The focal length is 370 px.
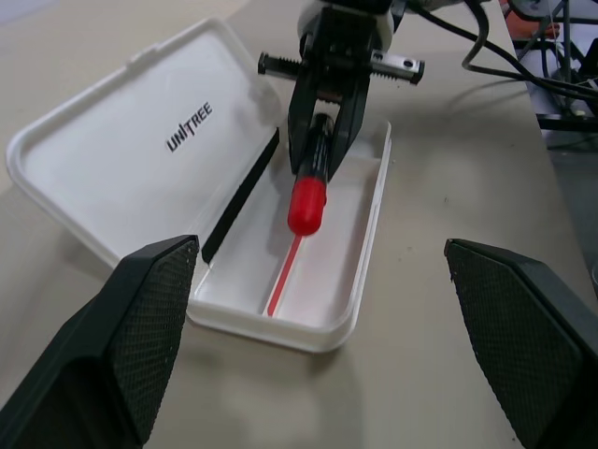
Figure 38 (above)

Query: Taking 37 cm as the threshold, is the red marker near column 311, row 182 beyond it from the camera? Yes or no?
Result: No
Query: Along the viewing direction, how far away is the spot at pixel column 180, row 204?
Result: 19.7 cm
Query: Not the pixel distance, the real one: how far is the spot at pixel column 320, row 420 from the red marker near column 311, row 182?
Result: 11.6 cm
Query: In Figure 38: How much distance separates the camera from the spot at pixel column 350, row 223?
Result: 23.0 cm
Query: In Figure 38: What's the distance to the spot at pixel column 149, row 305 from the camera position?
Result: 7.1 cm
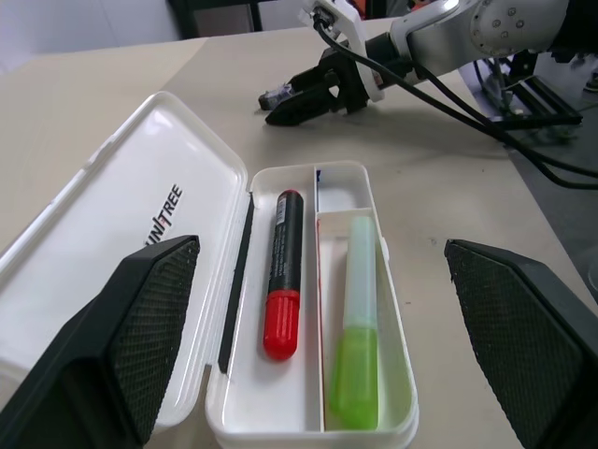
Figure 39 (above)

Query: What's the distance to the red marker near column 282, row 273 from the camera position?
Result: 20.9 cm
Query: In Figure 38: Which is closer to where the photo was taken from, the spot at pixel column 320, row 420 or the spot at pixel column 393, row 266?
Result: The spot at pixel column 320, row 420
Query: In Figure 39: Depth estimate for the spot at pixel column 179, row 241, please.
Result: 9.5 cm
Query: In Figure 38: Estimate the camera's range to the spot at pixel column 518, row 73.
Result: 35.0 cm
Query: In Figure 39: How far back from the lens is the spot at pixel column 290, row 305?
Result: 19.7 cm
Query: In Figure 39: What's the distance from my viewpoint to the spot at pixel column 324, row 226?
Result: 24.5 cm
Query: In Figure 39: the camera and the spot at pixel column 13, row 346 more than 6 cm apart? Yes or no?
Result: Yes
